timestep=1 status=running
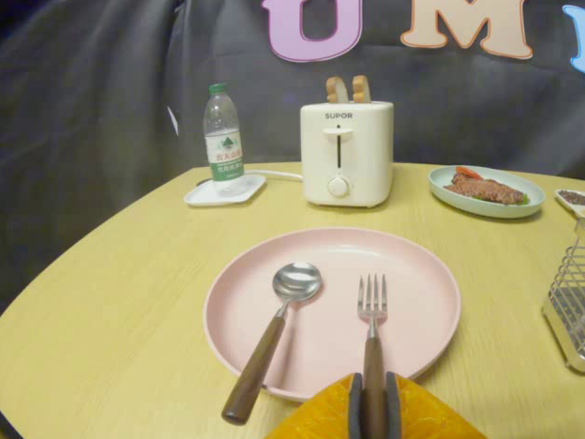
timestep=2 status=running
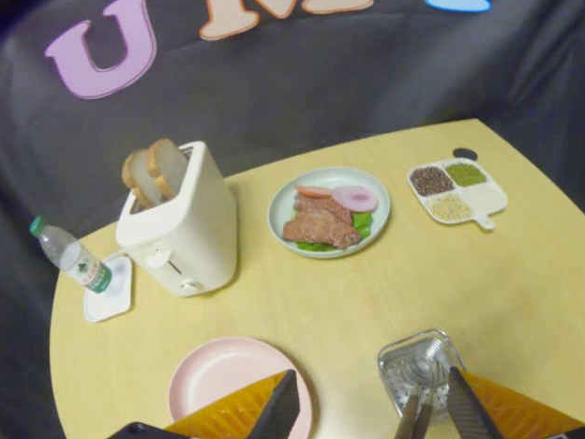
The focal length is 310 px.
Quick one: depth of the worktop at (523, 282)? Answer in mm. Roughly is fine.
354
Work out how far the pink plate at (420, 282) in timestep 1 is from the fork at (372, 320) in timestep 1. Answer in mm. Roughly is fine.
72
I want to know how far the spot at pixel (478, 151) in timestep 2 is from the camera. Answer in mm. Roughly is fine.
616
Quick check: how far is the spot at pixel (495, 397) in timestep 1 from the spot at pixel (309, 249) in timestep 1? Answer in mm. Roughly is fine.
238
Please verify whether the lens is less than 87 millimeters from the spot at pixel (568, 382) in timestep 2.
No.
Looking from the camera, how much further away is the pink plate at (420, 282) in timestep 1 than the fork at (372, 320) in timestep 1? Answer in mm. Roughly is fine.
40
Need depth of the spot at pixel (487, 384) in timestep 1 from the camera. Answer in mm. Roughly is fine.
146
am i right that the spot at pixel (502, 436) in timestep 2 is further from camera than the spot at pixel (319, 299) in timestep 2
No.
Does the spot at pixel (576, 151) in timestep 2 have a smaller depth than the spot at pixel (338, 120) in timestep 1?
No.
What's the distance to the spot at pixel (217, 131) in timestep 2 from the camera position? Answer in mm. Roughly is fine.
705
